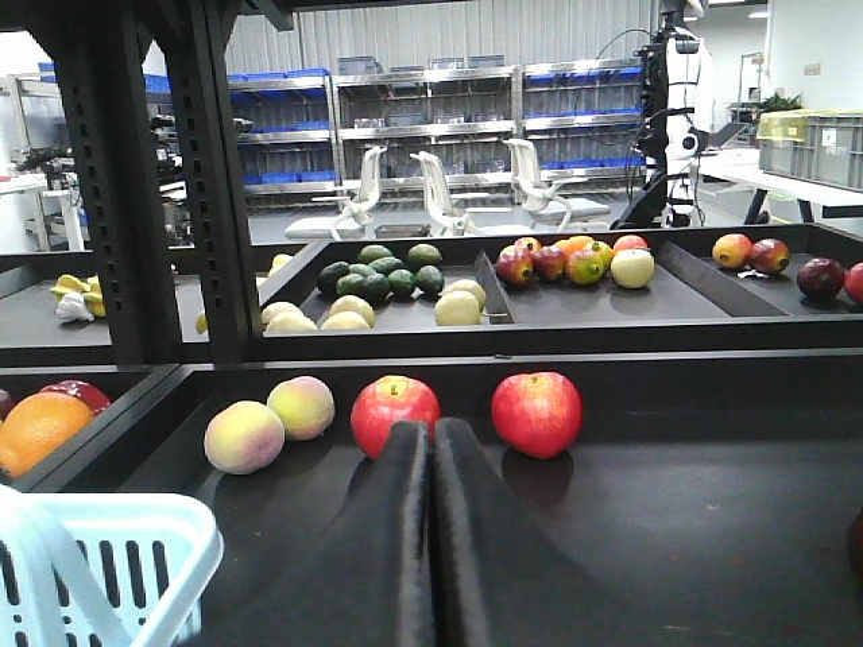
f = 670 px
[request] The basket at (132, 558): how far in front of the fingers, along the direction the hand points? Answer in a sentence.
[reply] For the fingertips to be even with the basket at (132, 558), the arm must advance 22.6 cm.
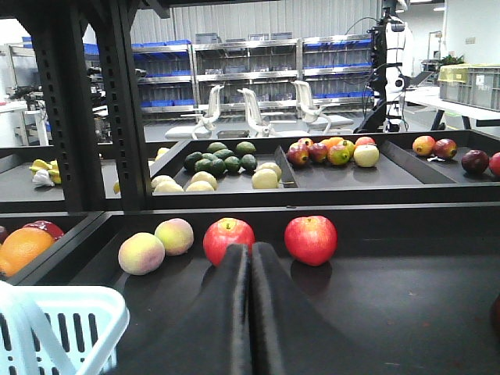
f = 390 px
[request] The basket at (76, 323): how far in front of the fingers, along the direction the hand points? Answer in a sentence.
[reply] For the fingertips to be even with the basket at (76, 323), the arm must advance 22.7 cm.
